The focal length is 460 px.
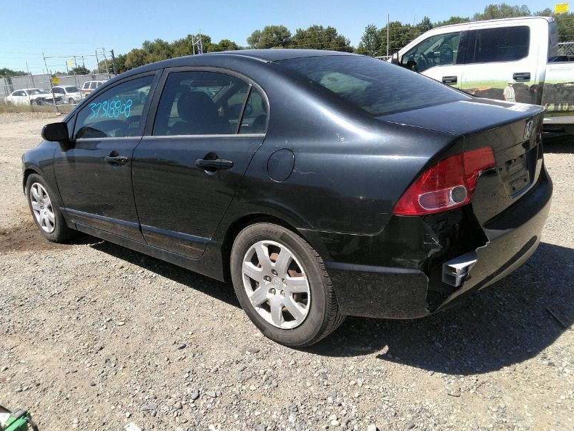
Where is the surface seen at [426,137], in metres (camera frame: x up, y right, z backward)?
(0.37, 0.66, -2.17)

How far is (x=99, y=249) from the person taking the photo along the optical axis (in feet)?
15.4

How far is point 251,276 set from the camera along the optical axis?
2.83 metres

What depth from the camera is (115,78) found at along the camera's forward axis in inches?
154

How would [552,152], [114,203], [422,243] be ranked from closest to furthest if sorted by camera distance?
[422,243], [114,203], [552,152]

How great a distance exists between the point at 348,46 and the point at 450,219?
36707mm

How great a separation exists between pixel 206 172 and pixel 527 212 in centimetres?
191

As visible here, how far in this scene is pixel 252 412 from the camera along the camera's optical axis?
232 centimetres

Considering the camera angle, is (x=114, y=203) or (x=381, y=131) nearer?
(x=381, y=131)

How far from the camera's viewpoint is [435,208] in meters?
2.15

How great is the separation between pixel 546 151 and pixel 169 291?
713 cm

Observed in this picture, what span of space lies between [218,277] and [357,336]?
983 mm

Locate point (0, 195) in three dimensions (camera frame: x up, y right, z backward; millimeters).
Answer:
(301, -4403, -7109)

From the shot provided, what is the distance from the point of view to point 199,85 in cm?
319

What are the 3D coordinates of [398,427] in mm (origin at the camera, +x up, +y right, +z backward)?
(-992, 525, -2164)

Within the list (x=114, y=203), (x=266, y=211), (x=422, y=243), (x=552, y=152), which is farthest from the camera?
(x=552, y=152)

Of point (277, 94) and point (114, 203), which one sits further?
point (114, 203)

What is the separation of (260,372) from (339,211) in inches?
41.4

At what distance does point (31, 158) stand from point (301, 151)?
11.5 ft

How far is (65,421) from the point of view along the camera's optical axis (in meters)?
2.33

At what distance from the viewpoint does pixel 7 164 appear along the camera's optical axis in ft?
32.1

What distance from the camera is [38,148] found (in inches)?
185
